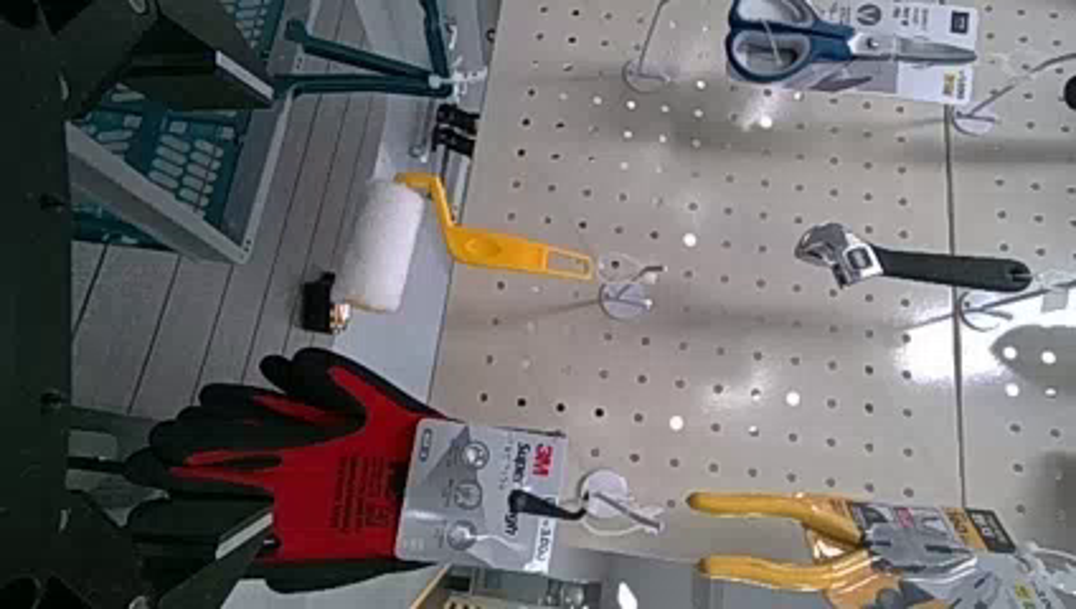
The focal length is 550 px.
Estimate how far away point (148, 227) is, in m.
0.284
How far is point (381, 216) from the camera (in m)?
0.339
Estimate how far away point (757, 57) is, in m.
0.395
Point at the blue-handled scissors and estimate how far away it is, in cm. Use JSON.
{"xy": [782, 39], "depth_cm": 38.7}
